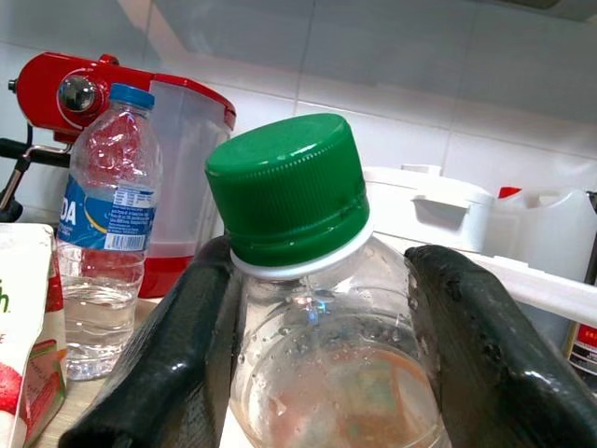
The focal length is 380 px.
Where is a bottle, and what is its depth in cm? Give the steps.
Location: (115, 175)
Edges: (77, 379), (130, 87)
Apparent size = √((130 - 77)² + (379 - 87)²) = 297 px
True size ≈ 19.6 cm
Depth = focal length × true size / apparent size = 380 × 19.6 / 297 = 25.1 cm
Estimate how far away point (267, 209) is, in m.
0.06
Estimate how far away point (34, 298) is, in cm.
18.5
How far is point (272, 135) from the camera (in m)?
0.07
